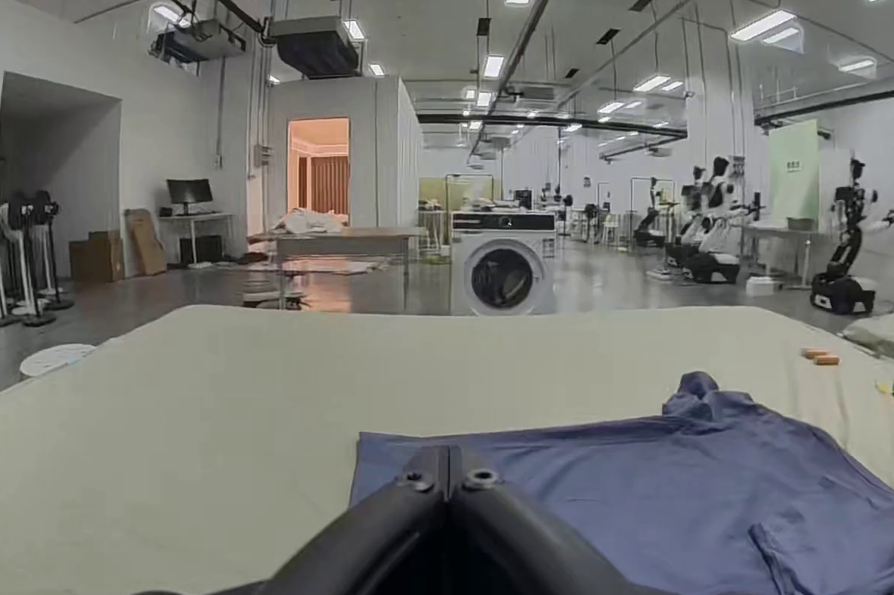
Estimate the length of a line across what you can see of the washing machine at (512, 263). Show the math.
Actual span ≈ 59.4 cm
Opposite edges: (451, 263), (555, 263)
Span in pixels = 555 − 451 = 104 px
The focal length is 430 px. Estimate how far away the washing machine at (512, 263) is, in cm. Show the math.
Distance = focal length × actual span ÷ span in pixels = 430 × 59.4 ÷ 104 = 245.6 cm
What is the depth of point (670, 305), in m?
3.730
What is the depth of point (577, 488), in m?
0.463
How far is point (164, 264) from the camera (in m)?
5.054
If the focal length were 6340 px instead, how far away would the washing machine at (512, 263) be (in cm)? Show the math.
Distance = focal length × actual span ÷ span in pixels = 6340 × 59.4 ÷ 104 = 3621.1 cm
